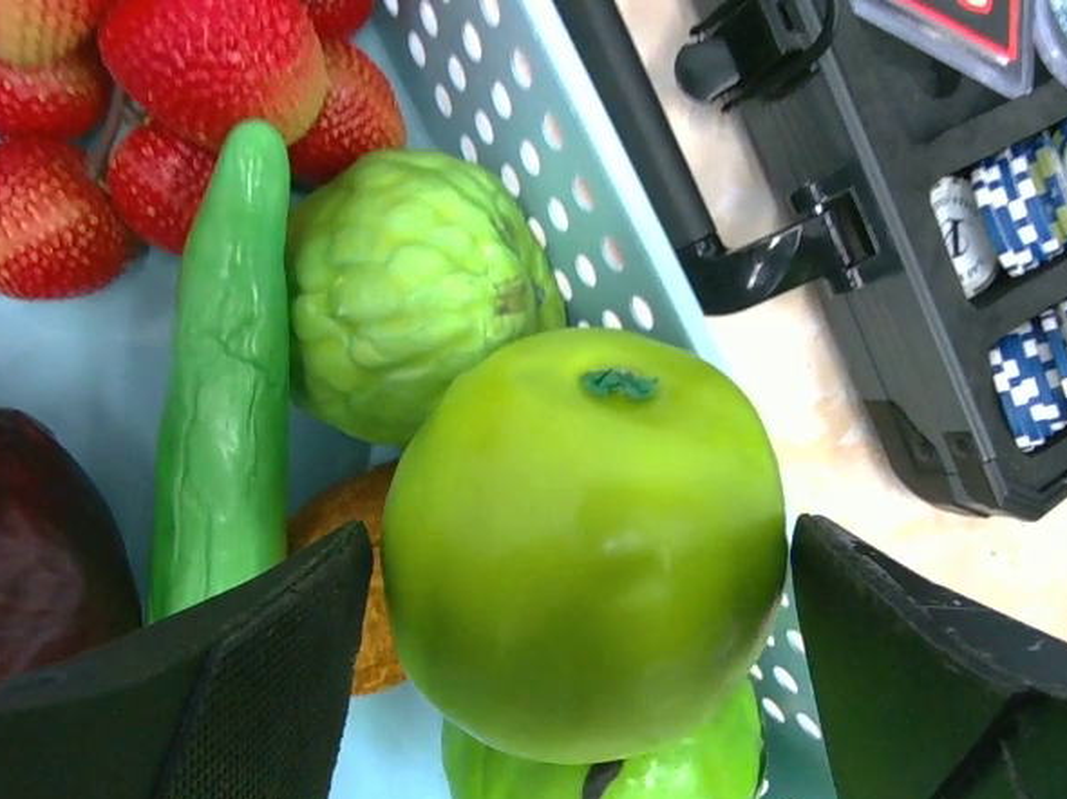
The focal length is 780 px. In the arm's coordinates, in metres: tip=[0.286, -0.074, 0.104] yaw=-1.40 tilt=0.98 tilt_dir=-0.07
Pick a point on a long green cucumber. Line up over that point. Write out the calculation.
Long green cucumber: pixel (226, 362)
Spot straight below the gripper: (586, 535)
Error right in the image: about -0.066 m
Error up in the image: about 0.033 m
Image right, in the arm's axes = (cos(yaw), sin(yaw)) = (cos(-1.40), sin(-1.40)) = (0.170, -0.985)
Image up, in the arm's axes = (-sin(yaw), cos(yaw)) = (0.985, 0.170)
Move = error right * image right + error up * image up = -0.066 * (0.170, -0.985) + 0.033 * (0.985, 0.170) = (0.021, 0.071) m
New position = tip + move = (0.286, -0.074) + (0.021, 0.071) = (0.307, -0.003) m
Distance to move = sqrt(0.021^2 + 0.071^2) = 0.074 m
Already lined up (within 0.02 m)? 0.074 >= 0.02, so no
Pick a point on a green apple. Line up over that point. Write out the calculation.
Green apple: pixel (585, 525)
Spot straight below the gripper: (586, 535)
Error right in the image: about -0.011 m
Error up in the image: about 0.003 m
Image right, in the arm's axes = (cos(yaw), sin(yaw)) = (cos(-1.40), sin(-1.40)) = (0.170, -0.985)
Image up, in the arm's axes = (-sin(yaw), cos(yaw)) = (0.985, 0.170)
Move = error right * image right + error up * image up = -0.011 * (0.170, -0.985) + 0.003 * (0.985, 0.170) = (0.001, 0.011) m
New position = tip + move = (0.286, -0.074) + (0.001, 0.011) = (0.287, -0.063) m
Distance to move = sqrt(0.001^2 + 0.011^2) = 0.011 m
Already lined up (within 0.02 m)? 0.011 < 0.02, so yes
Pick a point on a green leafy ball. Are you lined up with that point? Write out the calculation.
Green leafy ball: pixel (406, 291)
Spot straight below the gripper: (586, 535)
Error right in the image: about -0.032 m
Error up in the image: about 0.048 m
Image right, in the arm's axes = (cos(yaw), sin(yaw)) = (cos(-1.40), sin(-1.40)) = (0.170, -0.985)
Image up, in the arm's axes = (-sin(yaw), cos(yaw)) = (0.985, 0.170)
Move = error right * image right + error up * image up = -0.032 * (0.170, -0.985) + 0.048 * (0.985, 0.170) = (0.042, 0.040) m
New position = tip + move = (0.286, -0.074) + (0.042, 0.040) = (0.328, -0.034) m
Distance to move = sqrt(0.042^2 + 0.040^2) = 0.058 m
Lined up (within 0.02 m)? 0.058 >= 0.02, so no
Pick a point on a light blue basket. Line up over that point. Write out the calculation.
Light blue basket: pixel (530, 109)
Spot straight below the gripper: (586, 535)
Error right in the image: about -0.006 m
Error up in the image: about 0.092 m
Image right, in the arm's axes = (cos(yaw), sin(yaw)) = (cos(-1.40), sin(-1.40)) = (0.170, -0.985)
Image up, in the arm's axes = (-sin(yaw), cos(yaw)) = (0.985, 0.170)
Move = error right * image right + error up * image up = -0.006 * (0.170, -0.985) + 0.092 * (0.985, 0.170) = (0.090, 0.022) m
New position = tip + move = (0.286, -0.074) + (0.090, 0.022) = (0.376, -0.052) m
Distance to move = sqrt(0.090^2 + 0.022^2) = 0.093 m
Already lined up (within 0.02 m)? 0.093 >= 0.02, so no
